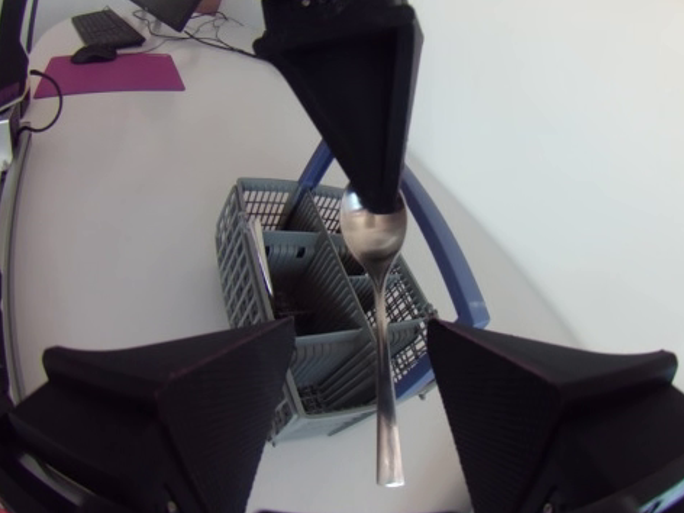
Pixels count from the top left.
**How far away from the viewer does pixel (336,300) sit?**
About 0.278 m

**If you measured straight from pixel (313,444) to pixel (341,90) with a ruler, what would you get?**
About 0.289 m

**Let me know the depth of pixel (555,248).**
About 0.642 m

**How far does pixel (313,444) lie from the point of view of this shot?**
About 0.274 m

